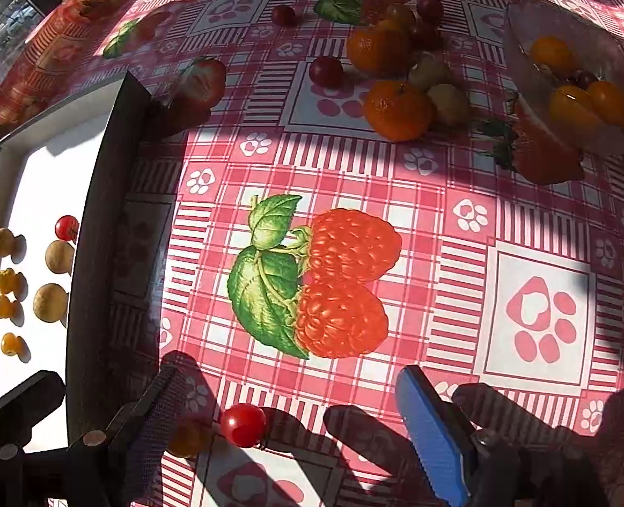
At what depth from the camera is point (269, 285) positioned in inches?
6.55

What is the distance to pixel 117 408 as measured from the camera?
15.9 centimetres

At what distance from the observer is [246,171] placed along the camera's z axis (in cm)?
18.8

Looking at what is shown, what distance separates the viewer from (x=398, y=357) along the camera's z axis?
0.15 m

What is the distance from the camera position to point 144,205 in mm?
196

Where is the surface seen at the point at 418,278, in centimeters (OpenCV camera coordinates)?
(5.2, 1.1, 15.5)

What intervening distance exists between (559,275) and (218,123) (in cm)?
22.8

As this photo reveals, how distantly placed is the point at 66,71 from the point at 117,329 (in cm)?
36.4

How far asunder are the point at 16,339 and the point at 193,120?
8.83 inches

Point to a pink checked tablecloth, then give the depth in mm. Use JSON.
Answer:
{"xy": [540, 240], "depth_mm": 150}

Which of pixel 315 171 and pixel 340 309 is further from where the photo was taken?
pixel 315 171

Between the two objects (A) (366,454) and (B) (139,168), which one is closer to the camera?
(A) (366,454)

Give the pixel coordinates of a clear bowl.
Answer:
(534, 79)

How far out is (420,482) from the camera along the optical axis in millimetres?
126

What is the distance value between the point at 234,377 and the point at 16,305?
0.21m

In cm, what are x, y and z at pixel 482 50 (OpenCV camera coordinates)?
(13.1, -15.7, 19.3)

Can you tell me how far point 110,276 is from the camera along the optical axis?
184 millimetres

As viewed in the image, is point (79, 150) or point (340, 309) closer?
point (340, 309)

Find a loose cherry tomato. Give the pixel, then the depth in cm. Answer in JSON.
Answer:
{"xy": [243, 424], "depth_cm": 13.1}

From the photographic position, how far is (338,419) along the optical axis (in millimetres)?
142
